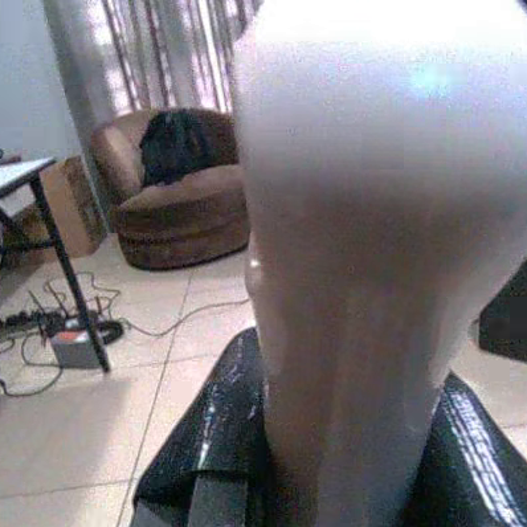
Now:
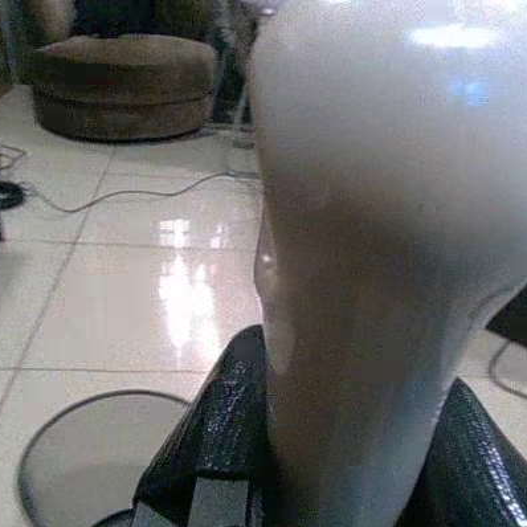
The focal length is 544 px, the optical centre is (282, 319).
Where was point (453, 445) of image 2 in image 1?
on the gripper
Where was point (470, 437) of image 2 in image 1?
on the gripper
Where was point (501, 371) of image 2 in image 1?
out of view
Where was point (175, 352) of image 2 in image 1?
hidden
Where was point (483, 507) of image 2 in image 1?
on the gripper
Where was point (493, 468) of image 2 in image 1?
on the gripper
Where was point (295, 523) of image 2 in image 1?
on the gripper
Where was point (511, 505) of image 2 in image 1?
on the gripper
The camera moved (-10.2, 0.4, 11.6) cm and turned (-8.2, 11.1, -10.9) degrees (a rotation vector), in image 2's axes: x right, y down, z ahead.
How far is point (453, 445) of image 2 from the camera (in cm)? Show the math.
Match in image 1: it moves with the camera, so can't triangulate
Depth by eye ≈ 6.1 cm
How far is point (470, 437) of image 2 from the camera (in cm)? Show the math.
Match in image 1: it moves with the camera, so can't triangulate
Depth by eye ≈ 6.2 cm
